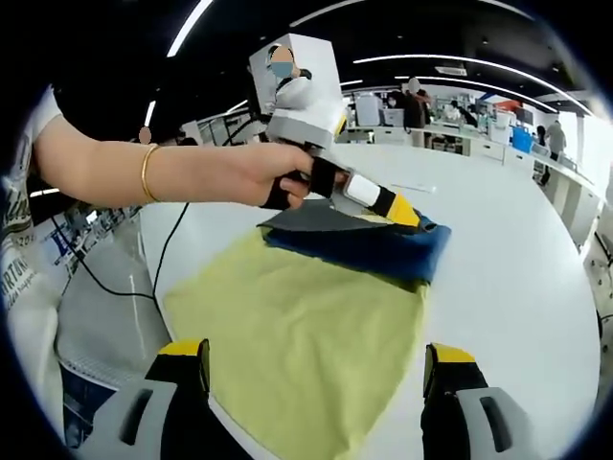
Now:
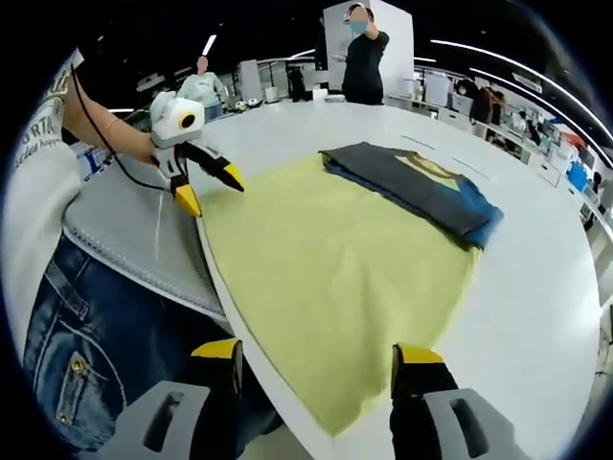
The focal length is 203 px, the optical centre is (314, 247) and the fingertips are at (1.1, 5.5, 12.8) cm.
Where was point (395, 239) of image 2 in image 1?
[338, 305]
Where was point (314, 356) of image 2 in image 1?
[287, 428]
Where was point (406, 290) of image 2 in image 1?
[356, 353]
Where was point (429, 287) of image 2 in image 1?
[378, 343]
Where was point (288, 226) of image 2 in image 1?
[241, 316]
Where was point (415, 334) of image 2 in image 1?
[371, 392]
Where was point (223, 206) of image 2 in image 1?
[183, 304]
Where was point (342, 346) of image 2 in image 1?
[308, 414]
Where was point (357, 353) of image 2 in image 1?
[322, 419]
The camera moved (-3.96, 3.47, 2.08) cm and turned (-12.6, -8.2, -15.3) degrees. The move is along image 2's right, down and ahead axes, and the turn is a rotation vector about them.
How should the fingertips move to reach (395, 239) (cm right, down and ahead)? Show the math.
In image 1: (338, 305)
Lens distortion: too large to triangulate
Depth: about 21.0 cm
Right of the camera: about 8.9 cm
Down from the camera: about -0.9 cm
Offset = (right, down, depth) - fingertips = (8.9, -0.9, 21.0) - (1.1, 5.5, 12.8) = (7.8, -6.4, 8.2) cm
Between the fingers? no
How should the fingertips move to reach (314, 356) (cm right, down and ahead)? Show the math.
In image 1: (287, 428)
Lens distortion: too large to triangulate
Depth: about 13.7 cm
Right of the camera: about 0.0 cm
Down from the camera: about 8.2 cm
Offset = (right, down, depth) - fingertips = (0.0, 8.2, 13.7) - (1.1, 5.5, 12.8) = (-1.1, 2.7, 0.9) cm
Between the fingers? no
